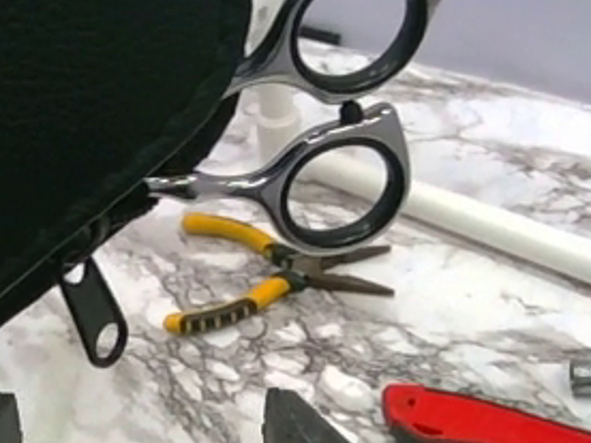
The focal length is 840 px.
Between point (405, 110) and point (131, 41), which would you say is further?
point (405, 110)

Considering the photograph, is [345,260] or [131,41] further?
[345,260]

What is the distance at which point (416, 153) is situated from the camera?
0.68m

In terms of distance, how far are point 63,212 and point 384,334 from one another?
16.68 inches

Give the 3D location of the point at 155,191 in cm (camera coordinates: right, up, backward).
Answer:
(-2.2, 0.5, -13.0)

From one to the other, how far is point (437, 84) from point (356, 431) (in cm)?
37.6

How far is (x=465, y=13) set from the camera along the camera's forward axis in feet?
2.45

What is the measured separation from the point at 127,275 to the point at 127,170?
0.48m

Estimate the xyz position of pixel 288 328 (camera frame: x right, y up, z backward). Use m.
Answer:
(-0.005, -0.069, -0.539)

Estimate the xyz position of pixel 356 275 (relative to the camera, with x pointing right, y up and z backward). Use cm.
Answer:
(3.9, -3.6, -57.1)

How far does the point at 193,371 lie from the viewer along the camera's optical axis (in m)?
0.52

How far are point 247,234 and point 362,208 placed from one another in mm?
89

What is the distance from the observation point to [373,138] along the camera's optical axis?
0.508 ft

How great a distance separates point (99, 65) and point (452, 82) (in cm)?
66.9

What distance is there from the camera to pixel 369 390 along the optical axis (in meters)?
0.49

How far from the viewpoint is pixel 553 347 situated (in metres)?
0.51

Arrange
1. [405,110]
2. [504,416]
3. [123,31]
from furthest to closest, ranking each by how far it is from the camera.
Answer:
[405,110], [504,416], [123,31]

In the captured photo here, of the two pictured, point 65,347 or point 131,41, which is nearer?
point 131,41

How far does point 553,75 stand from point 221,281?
1.100 ft

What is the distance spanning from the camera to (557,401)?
1.584 ft

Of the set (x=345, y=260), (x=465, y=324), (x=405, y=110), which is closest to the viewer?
(x=465, y=324)

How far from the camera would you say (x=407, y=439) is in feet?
1.48

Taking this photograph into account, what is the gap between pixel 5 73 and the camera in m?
0.11
